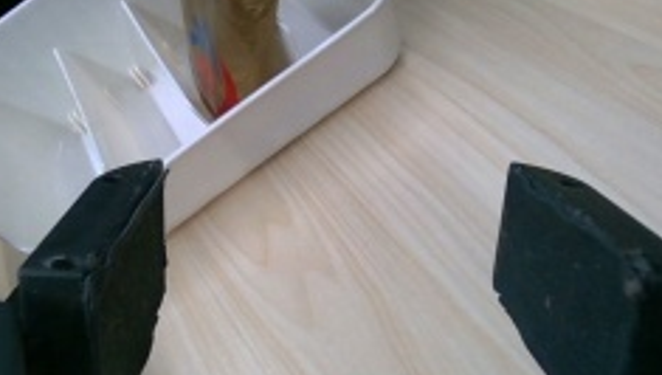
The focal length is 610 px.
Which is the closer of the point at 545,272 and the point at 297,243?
the point at 545,272

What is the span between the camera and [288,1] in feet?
1.29

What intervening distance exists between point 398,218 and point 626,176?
0.307 feet

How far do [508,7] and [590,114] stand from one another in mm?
84

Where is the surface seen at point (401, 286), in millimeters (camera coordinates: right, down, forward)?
(29, 41, 264)

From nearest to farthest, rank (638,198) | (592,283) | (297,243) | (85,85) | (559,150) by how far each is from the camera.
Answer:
(592,283) → (638,198) → (559,150) → (297,243) → (85,85)

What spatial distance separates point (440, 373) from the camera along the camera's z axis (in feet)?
0.79

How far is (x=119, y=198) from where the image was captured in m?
0.08

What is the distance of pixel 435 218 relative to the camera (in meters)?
0.28

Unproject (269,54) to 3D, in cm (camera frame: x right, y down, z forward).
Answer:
(-3.1, -6.5, 29.9)

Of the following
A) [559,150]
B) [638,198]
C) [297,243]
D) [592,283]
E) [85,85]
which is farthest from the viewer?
[85,85]

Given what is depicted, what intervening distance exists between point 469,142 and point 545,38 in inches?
2.73

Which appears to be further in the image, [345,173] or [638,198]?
[345,173]

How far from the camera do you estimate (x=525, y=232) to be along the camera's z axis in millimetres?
96

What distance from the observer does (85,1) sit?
348 mm

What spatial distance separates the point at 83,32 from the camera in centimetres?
35.8

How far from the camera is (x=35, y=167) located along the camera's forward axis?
0.36 meters

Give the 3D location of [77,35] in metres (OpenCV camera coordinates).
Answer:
(-0.155, -0.093, 0.358)

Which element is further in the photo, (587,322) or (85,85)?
(85,85)

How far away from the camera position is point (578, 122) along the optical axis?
27.8 centimetres

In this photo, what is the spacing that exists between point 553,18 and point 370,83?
0.10m

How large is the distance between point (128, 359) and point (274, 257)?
216mm

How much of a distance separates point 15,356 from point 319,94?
0.26 m
